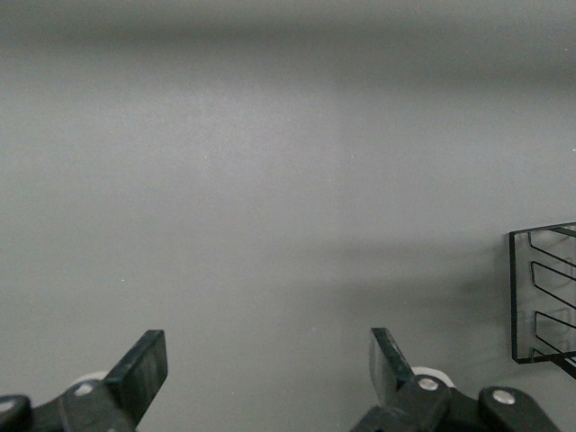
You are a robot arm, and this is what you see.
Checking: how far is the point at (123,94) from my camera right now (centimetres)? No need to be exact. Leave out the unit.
54
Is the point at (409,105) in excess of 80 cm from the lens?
no
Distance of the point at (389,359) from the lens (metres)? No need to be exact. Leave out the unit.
0.12
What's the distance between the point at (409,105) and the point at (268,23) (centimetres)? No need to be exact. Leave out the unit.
25
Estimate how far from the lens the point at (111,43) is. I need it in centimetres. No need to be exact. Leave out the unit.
53
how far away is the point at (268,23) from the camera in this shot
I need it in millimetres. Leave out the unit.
521
